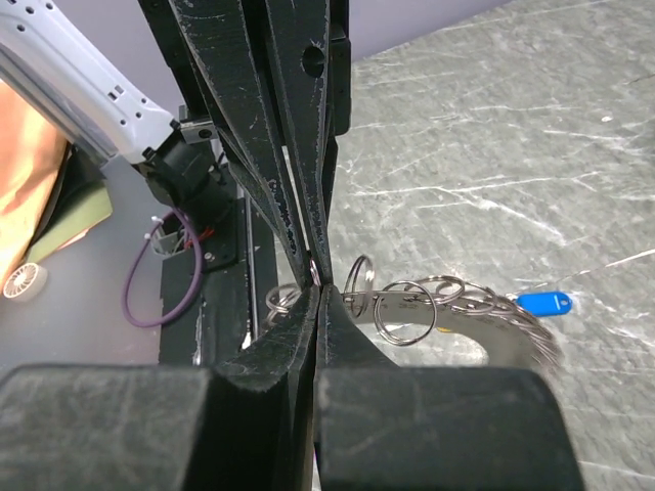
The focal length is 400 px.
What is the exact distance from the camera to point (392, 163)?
0.54 meters

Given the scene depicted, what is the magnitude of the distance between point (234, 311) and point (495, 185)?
1.123 ft

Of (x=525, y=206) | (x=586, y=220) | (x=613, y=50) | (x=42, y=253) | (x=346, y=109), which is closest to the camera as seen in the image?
(x=346, y=109)

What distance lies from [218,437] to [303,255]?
110mm

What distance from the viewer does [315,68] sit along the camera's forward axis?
132 millimetres

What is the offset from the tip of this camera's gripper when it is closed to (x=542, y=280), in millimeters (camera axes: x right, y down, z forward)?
(208, 18, 241)

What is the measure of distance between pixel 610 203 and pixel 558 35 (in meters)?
0.32

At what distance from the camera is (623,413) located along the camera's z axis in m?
0.31

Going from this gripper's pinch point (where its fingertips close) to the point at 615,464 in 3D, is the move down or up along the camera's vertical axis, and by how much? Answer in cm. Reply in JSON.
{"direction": "down", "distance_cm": 14.6}

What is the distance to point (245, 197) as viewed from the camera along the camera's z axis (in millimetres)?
599

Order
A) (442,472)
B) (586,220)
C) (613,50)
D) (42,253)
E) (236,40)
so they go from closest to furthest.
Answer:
(442,472), (236,40), (586,220), (613,50), (42,253)

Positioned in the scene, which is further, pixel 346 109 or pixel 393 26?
pixel 393 26

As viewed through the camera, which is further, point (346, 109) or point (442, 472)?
point (346, 109)

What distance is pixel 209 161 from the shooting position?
52.1 centimetres

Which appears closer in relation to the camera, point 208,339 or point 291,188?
point 291,188

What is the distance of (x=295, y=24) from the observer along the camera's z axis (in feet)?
0.41

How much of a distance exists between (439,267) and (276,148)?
1.083ft

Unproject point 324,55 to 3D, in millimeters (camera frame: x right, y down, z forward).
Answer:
(-3, -61, 131)

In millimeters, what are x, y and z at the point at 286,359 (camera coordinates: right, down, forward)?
(-10, 23, 81)

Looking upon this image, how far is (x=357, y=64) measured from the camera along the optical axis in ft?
2.31

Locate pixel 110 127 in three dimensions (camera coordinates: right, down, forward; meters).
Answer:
(-0.243, -0.125, 0.430)

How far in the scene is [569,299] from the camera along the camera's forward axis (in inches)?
14.59

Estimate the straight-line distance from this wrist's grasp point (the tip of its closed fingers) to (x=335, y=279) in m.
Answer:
0.32

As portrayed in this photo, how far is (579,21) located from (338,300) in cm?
68.0

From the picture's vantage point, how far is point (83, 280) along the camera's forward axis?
0.60m

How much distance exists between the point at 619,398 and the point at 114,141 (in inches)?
21.46

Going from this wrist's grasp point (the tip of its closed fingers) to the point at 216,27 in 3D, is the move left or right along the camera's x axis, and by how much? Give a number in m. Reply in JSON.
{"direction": "left", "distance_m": 0.031}
